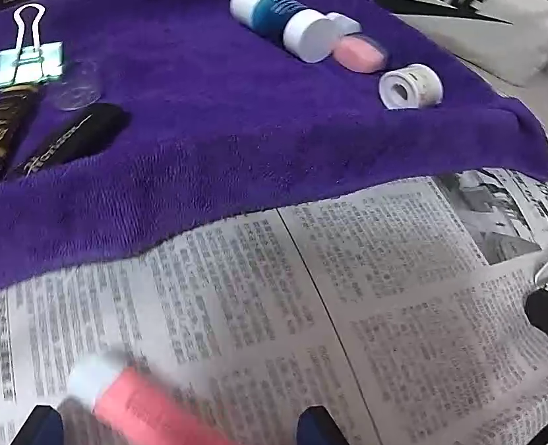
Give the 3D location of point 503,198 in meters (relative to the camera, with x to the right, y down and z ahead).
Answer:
(0.141, -0.021, 0.220)

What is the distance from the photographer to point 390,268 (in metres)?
0.165

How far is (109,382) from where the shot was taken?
0.335 feet

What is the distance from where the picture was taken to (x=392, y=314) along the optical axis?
150mm

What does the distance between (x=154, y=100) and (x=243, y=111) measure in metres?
0.046

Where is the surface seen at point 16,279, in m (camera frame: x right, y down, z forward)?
(-0.093, 0.018, 0.125)

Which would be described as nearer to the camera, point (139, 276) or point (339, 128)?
point (139, 276)

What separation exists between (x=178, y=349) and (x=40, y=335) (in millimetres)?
48

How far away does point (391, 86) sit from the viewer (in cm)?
23.3

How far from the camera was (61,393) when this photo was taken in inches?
4.11

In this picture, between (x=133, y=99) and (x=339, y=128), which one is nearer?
(x=339, y=128)

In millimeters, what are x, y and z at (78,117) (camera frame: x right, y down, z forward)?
(-87, -53, 169)

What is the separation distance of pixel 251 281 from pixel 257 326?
1.8 cm

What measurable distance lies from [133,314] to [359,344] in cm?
8.0

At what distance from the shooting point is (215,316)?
0.442 feet

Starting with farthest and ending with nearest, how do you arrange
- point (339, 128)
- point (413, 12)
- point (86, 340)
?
point (413, 12) → point (339, 128) → point (86, 340)

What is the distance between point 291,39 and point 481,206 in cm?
15.0

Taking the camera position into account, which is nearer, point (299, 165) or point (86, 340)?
point (86, 340)

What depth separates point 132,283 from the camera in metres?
0.137

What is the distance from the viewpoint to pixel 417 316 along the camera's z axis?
0.499ft

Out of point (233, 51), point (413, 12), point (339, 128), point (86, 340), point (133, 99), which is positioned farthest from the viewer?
point (413, 12)

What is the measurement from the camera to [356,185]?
0.187 meters

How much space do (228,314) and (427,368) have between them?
0.077 metres
